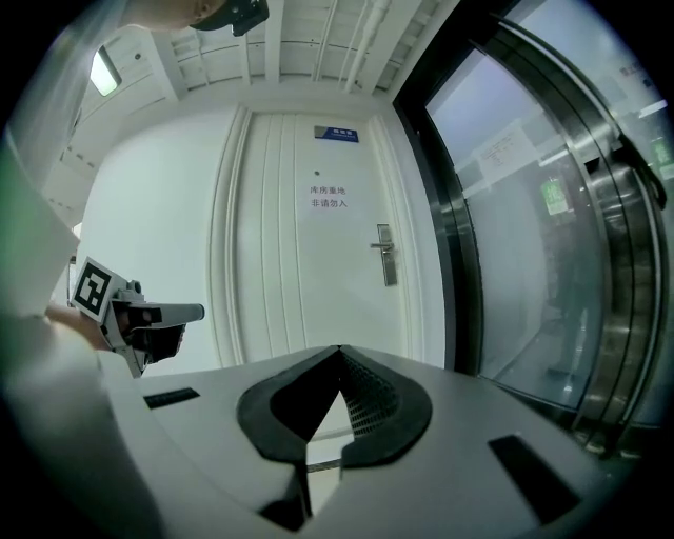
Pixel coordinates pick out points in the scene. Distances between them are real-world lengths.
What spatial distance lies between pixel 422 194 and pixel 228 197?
1103 mm

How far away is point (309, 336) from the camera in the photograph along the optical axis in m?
0.693

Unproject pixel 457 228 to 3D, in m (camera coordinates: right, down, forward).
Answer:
(0.731, -0.248, 0.839)

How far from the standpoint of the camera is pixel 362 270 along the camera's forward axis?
0.786 m

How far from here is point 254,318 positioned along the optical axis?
642 millimetres

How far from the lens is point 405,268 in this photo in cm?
80.5

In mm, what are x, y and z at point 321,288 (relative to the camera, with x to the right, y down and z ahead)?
(-84, 94, 728)

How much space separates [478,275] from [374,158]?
3.092 feet

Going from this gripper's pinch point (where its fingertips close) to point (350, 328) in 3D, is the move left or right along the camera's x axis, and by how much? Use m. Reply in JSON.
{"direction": "right", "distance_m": 0.057}

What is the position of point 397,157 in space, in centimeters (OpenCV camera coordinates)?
(37.6, -72.9, 87.9)

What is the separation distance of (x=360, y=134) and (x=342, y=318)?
45.64 inches

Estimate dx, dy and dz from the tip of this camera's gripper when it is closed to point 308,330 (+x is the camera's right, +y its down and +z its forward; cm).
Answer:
(-14.0, 22.9, 58.8)

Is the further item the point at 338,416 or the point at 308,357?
the point at 338,416

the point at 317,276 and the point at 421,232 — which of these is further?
the point at 421,232

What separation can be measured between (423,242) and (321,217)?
593 millimetres

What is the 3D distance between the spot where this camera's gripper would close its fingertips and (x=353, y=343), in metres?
0.710

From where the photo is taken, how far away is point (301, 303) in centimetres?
70.0

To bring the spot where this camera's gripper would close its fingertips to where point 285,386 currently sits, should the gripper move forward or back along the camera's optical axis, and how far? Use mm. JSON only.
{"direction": "back", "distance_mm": 52}

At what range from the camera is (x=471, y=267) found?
77.7cm

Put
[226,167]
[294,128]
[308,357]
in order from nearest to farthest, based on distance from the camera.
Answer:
[308,357] → [226,167] → [294,128]

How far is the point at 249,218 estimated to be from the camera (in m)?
0.674

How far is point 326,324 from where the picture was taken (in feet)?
2.355

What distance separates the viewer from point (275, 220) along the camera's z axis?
2.310 feet

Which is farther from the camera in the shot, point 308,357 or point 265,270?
point 265,270

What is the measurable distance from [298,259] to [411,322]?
665 millimetres

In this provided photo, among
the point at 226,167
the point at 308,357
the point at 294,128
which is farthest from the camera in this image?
the point at 294,128

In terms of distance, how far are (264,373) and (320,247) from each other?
2.303 feet
